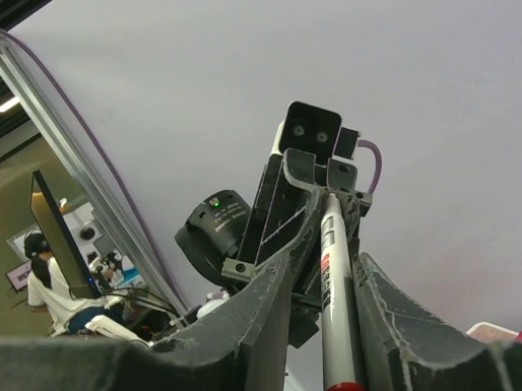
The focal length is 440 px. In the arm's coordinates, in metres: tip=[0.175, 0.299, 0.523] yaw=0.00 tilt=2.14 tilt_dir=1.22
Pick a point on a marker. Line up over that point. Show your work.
Marker: at (341, 340)
Where the gripper would land: (325, 267)
Gap right in the picture ≈ 0.001 m
Gap up in the picture ≈ -0.042 m
Picture right, in the arm's axes = (cos(yaw), sin(yaw)) = (cos(0.00), sin(0.00)) = (1.000, 0.000)
Picture up, in the arm's axes = (-sin(yaw), cos(yaw)) = (0.000, 1.000)
Move = gap right * picture right + gap up * picture up = 0.001 * (1.000, 0.000) + (-0.042) * (0.000, 1.000) = (0.001, -0.042) m
New position = tip + move = (0.175, 0.299) + (0.001, -0.042) = (0.176, 0.257) m
Length of the move = sqrt(0.001^2 + (-0.042)^2) = 0.042 m
Lined up before moving (within 0.02 m)? 0.042 >= 0.02, so no
